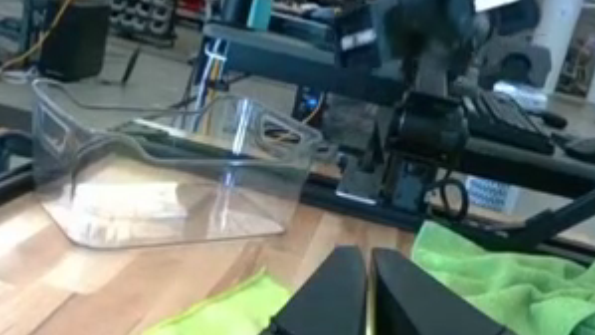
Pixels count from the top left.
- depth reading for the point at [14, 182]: 496 millimeters.
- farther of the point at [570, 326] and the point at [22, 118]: The point at [22, 118].
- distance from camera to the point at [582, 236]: 704 millimeters.
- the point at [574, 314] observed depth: 459 millimeters.
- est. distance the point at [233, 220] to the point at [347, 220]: 105 millimeters.
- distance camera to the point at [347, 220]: 558 millimeters.
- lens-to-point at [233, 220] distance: 508 millimeters.
